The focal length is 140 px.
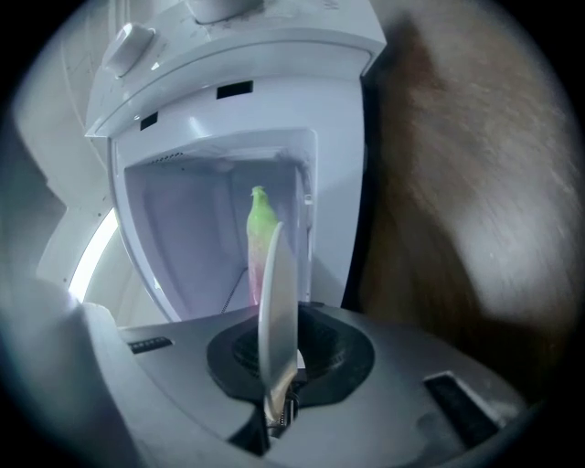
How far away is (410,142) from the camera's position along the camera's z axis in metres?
0.06

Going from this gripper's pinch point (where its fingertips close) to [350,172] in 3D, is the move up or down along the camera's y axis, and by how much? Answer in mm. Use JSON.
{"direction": "up", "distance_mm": 92}

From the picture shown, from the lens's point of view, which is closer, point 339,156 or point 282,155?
point 339,156

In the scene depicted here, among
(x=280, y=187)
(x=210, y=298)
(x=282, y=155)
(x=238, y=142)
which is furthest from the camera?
(x=280, y=187)

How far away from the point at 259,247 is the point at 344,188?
0.08m

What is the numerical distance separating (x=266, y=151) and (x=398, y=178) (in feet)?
0.41

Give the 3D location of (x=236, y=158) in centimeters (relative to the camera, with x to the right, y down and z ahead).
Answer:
(-7.0, -9.0, 15.0)

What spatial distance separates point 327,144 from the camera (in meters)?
0.07

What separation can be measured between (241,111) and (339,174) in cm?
7.3

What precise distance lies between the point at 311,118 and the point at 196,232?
22.6 centimetres

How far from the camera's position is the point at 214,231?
0.26m

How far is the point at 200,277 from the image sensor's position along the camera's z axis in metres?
0.20

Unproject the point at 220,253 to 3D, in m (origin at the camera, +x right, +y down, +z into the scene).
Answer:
(-0.162, 0.047, 0.285)

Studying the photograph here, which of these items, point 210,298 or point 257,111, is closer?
point 257,111

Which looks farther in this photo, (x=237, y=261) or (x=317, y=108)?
(x=237, y=261)

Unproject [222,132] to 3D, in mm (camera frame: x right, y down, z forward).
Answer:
(-46, -65, 72)

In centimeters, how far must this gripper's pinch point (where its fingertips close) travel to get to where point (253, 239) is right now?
5.4

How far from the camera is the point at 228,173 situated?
0.29 metres

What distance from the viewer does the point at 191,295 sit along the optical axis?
0.17 meters

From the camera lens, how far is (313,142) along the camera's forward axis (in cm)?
8.0

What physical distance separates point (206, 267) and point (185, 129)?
0.726 ft

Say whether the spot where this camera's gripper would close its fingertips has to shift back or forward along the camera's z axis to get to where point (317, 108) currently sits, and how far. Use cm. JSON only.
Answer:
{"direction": "back", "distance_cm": 4.0}

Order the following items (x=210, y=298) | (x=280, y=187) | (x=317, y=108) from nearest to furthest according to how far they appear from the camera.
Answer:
1. (x=317, y=108)
2. (x=210, y=298)
3. (x=280, y=187)

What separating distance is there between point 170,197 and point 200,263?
0.390 feet

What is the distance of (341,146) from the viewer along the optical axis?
76 mm

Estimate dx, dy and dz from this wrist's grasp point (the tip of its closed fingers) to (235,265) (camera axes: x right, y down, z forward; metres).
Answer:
(-0.148, 0.035, 0.240)

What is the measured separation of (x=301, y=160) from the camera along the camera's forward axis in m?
0.17
